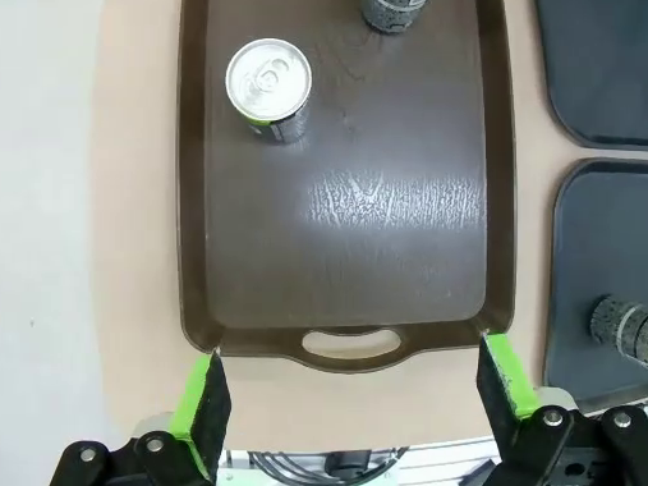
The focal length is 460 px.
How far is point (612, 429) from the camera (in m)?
0.085
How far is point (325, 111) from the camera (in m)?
0.384
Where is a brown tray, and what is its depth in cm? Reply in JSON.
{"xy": [370, 225], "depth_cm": 39.5}
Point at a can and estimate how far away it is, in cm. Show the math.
Location: (267, 72)
Opposite edges: (225, 83), (308, 95)
Size in the image = sqrt((308 - 225)^2 + (95 - 83)^2) = 84 px
Real size ≈ 5.0 cm
Depth = focal length * real size / size in the image = 460 * 5.0 / 84 = 27.4 cm
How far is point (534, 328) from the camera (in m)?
0.419
